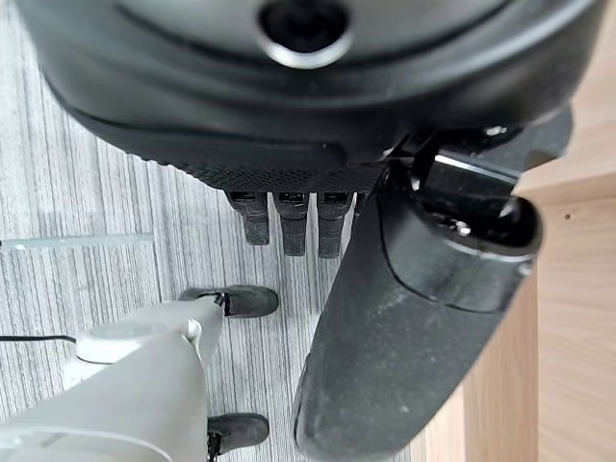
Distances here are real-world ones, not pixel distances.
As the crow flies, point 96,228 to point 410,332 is 25.0 inches.
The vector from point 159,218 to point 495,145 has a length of 23.4 inches.
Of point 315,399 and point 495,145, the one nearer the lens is point 495,145.
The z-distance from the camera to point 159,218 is 21.4 inches.
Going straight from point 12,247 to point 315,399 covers 27.3 inches.
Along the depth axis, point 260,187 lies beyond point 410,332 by 1.6 inches.
